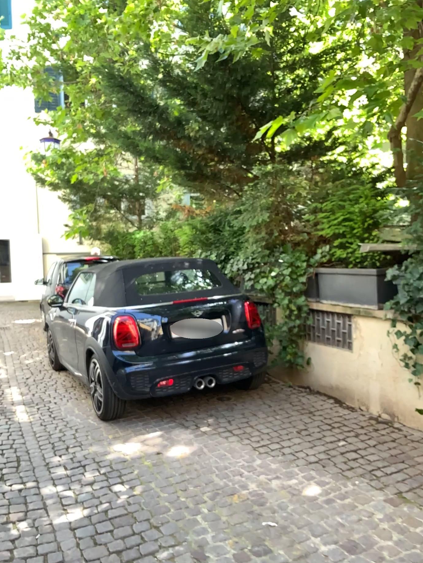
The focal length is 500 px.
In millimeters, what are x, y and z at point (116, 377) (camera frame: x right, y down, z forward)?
(-811, 822, 4236)

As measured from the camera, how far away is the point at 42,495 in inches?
121

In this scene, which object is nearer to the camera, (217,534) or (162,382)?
(217,534)

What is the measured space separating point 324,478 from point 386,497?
0.39 meters

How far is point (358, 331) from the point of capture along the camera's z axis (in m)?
4.39

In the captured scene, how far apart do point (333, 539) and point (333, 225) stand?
9.48 feet

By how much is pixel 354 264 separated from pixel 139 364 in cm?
211

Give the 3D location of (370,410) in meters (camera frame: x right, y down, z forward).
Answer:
(1.38, 1.12, 4.31)

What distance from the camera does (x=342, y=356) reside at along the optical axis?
459 cm

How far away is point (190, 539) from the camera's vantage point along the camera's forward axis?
8.29 ft

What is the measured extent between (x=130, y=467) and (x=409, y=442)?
2.01 metres

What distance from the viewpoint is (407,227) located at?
350cm

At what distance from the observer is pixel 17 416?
462 centimetres

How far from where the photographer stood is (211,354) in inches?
180

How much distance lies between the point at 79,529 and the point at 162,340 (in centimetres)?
181

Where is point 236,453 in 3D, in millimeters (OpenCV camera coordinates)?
(178, 1230, 3544)

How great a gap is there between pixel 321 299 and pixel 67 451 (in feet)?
8.63

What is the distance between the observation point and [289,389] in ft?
16.4

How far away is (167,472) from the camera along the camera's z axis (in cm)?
332
